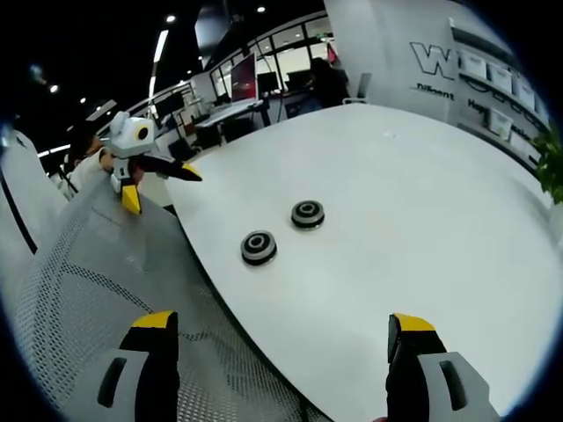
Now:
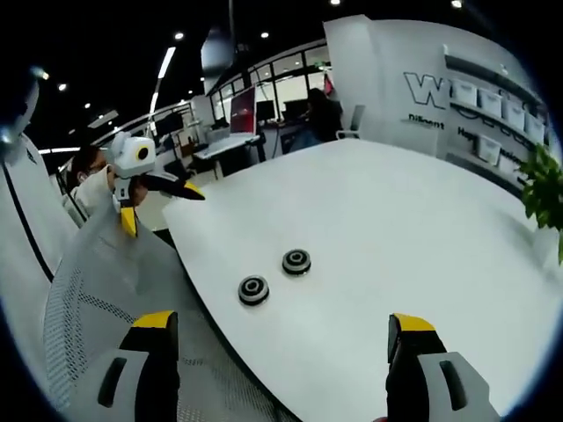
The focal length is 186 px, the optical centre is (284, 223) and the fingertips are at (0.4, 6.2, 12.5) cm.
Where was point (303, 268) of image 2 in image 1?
[315, 220]
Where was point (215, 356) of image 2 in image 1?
[217, 325]
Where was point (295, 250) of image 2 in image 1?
[305, 201]
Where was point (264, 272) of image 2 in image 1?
[270, 227]
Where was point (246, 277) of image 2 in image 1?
[250, 233]
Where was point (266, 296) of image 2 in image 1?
[273, 253]
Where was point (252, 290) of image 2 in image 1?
[256, 246]
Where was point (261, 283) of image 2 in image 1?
[267, 238]
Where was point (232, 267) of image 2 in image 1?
[235, 227]
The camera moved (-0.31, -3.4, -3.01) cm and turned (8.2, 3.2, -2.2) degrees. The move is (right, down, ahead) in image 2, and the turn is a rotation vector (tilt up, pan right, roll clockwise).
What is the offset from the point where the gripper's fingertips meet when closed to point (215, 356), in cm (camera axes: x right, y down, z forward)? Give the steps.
In image 1: (217, 325)
Lens distortion: too large to triangulate
Estimated depth ~ 18.5 cm
Right of the camera ~ -9.0 cm
Down from the camera ~ 17.3 cm
From the fingertips = (right, down, depth) - fingertips = (-9.0, 17.3, 18.5) - (0.4, 6.2, 12.5) = (-9.4, 11.1, 6.0) cm
Would the fingertips close on that exact spot? no
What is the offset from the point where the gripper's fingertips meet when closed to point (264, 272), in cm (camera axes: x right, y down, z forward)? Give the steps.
In image 1: (270, 227)
Lens distortion: too large to triangulate
Estimated depth ~ 28.5 cm
Right of the camera ~ -3.1 cm
Down from the camera ~ 7.8 cm
From the fingertips = (right, down, depth) - fingertips = (-3.1, 7.8, 28.5) - (0.4, 6.2, 12.5) = (-3.5, 1.6, 16.0) cm
Would the fingertips close on that exact spot? no
